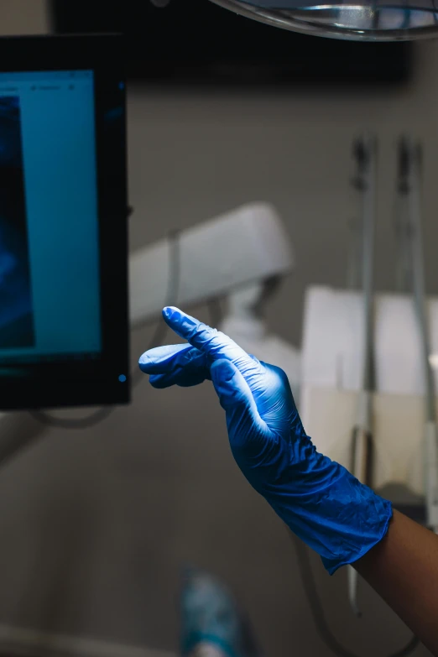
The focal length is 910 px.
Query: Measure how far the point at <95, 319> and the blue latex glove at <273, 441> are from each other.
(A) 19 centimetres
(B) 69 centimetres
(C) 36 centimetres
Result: (A)
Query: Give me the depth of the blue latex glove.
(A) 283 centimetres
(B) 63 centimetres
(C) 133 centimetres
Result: (B)
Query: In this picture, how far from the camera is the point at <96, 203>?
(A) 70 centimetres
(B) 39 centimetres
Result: (A)
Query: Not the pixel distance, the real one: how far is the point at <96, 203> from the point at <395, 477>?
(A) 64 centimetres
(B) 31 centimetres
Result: (B)
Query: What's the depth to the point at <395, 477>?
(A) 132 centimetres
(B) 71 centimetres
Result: (B)
